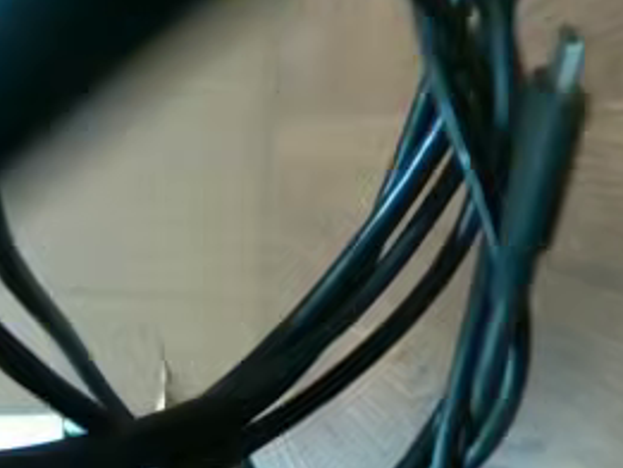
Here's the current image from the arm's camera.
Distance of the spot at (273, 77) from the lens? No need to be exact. 984 mm.
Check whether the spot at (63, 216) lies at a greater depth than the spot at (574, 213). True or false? True.
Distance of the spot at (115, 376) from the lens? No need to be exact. 958 mm.
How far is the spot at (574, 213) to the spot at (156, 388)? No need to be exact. 723 mm.
